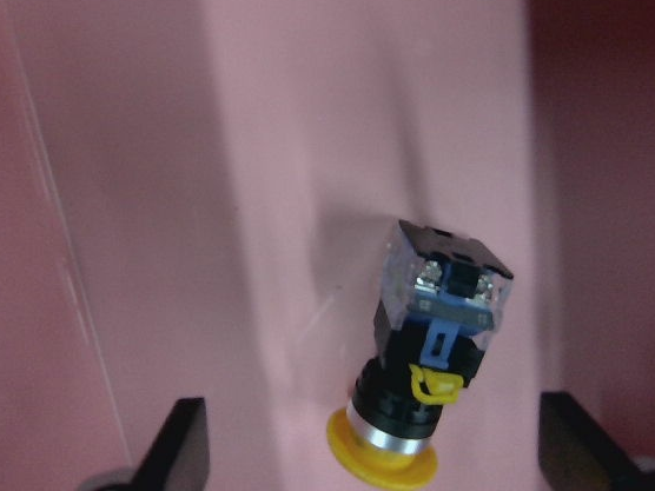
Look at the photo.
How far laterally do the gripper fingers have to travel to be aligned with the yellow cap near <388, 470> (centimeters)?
0.5 centimeters right, approximately.
